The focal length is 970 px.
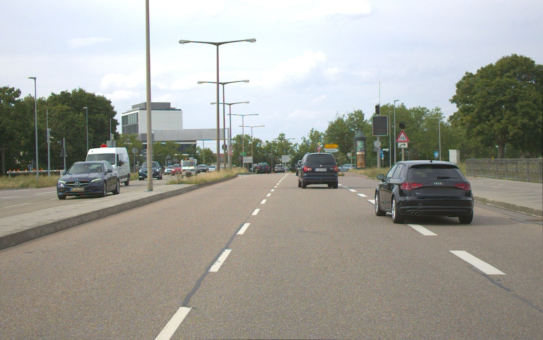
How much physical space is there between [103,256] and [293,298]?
16.2 ft

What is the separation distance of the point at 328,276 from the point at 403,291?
1520 millimetres

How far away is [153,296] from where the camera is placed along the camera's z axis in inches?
405

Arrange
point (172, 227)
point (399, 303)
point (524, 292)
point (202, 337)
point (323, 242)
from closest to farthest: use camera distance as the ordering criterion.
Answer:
point (202, 337) < point (399, 303) < point (524, 292) < point (323, 242) < point (172, 227)

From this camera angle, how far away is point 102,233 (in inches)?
731

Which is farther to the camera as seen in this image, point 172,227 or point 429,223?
point 429,223

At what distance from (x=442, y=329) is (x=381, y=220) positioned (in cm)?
1460

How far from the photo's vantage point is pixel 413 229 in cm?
1999

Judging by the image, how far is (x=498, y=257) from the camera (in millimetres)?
14687

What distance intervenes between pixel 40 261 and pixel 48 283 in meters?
2.25

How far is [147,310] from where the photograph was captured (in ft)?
30.7

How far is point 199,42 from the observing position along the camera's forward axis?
234ft

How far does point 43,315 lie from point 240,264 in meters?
4.70

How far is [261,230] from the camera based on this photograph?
1952 centimetres

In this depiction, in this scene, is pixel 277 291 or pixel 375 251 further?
pixel 375 251

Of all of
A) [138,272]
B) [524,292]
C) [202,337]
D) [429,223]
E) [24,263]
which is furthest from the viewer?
[429,223]

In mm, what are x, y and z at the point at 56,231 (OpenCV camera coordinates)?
(-3968, 1190, 18051)

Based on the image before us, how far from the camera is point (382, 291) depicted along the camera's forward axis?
10.8 m

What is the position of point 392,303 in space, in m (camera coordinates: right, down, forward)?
(1.26, 1.40, 9.99)

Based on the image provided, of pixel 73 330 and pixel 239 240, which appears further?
pixel 239 240

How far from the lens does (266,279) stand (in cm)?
1182

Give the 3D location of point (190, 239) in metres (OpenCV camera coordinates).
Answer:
(-1.42, 1.30, 17.47)

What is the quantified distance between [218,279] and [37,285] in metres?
2.18
